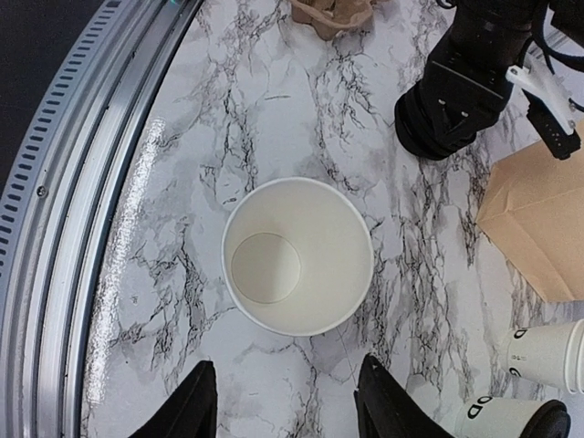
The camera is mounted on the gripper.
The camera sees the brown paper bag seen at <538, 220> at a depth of 0.27 m.
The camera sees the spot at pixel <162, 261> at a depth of 0.25 m.
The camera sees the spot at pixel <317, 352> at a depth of 0.27 m.
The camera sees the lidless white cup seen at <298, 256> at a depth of 0.28 m.
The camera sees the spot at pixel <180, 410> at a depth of 0.06 m.
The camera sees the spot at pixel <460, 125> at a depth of 0.24 m.
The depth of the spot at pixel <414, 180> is 0.33 m.
